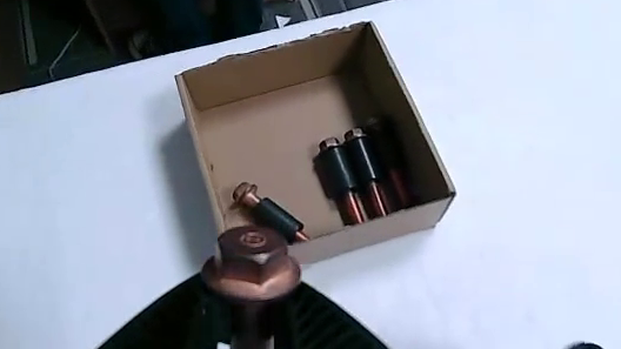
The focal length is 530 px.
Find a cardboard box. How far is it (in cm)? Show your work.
Location: (262, 107)
Endpoints: (288, 44), (347, 251)
Apparent span = sqrt((347 - 288)^2 + (251 - 44)^2) = 215 px
True span ≈ 16.0 cm
Distance = focal length * true span / apparent span = 530 * 16.0 / 215 = 39.4 cm
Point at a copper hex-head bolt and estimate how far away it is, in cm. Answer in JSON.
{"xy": [252, 272], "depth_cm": 12.0}
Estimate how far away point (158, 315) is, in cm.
11.5
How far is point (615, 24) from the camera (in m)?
0.443
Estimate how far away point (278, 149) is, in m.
0.411
